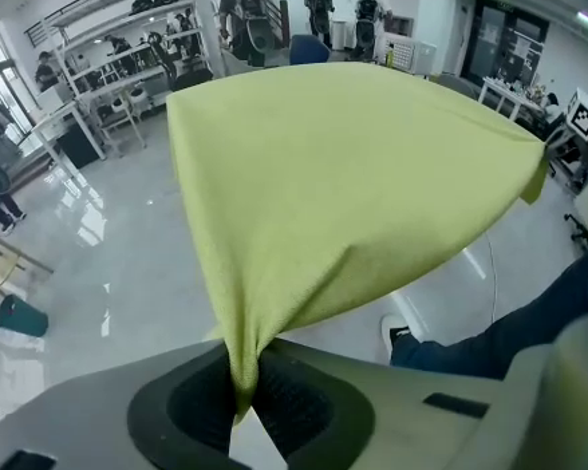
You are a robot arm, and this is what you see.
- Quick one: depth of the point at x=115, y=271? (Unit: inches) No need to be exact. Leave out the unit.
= 39
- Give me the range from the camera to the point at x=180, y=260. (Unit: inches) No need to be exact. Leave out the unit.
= 43
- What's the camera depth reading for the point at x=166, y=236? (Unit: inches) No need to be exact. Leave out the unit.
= 47
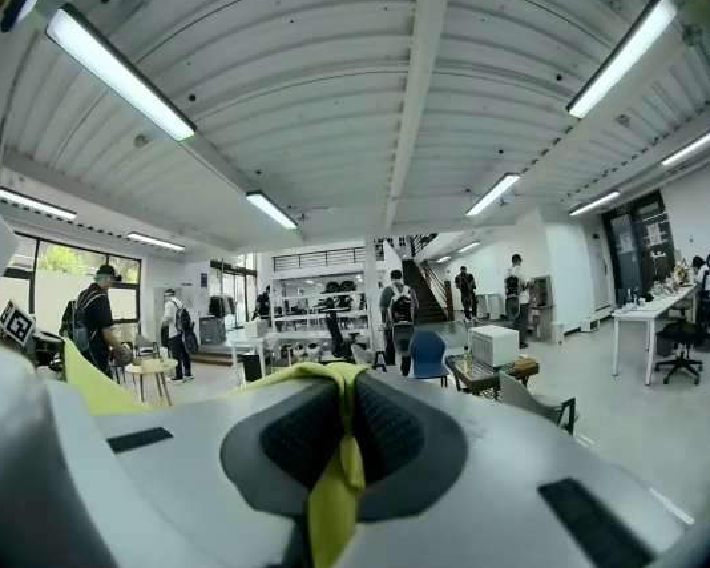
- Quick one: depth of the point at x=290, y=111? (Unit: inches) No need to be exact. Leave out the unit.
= 56
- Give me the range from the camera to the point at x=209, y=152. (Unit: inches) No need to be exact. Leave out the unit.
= 61
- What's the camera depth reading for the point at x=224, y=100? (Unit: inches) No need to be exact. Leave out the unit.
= 44
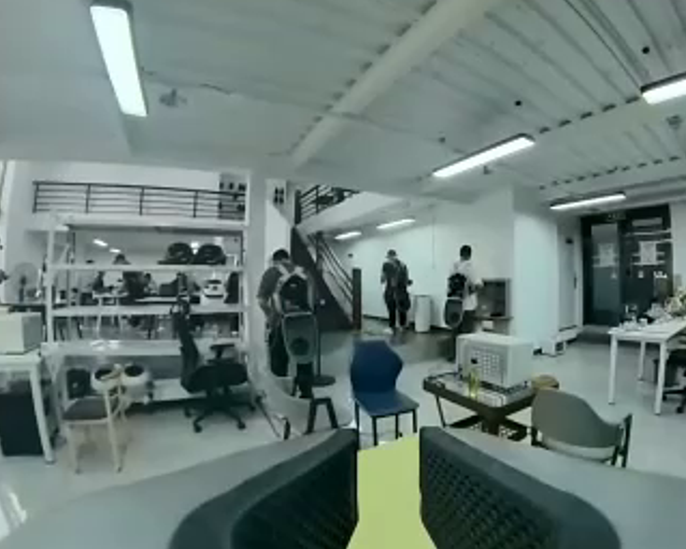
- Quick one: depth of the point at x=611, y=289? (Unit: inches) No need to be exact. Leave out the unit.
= 211
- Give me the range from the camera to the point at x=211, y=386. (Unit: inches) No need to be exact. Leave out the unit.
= 121
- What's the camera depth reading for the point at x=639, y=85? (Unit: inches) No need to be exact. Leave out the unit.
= 77
